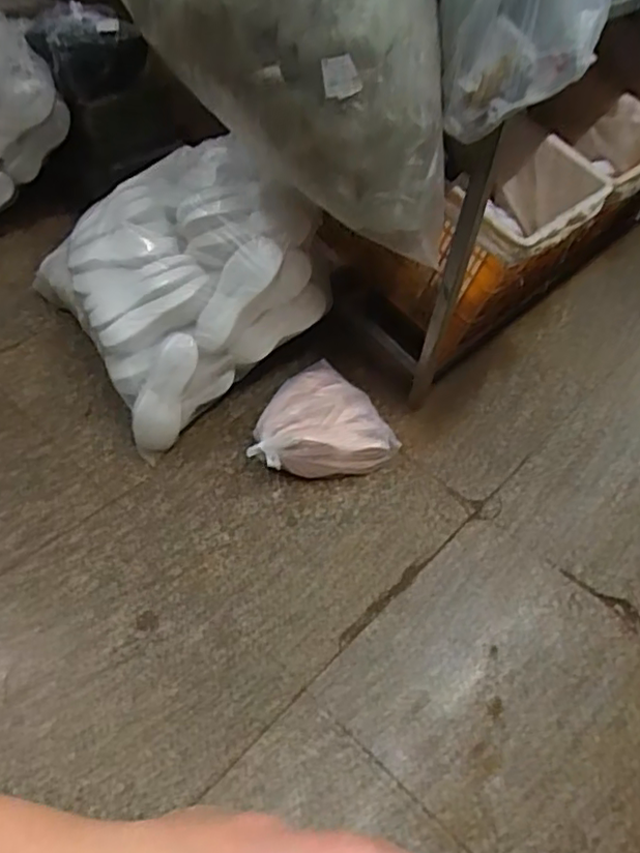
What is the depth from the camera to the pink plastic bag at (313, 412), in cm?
163.9
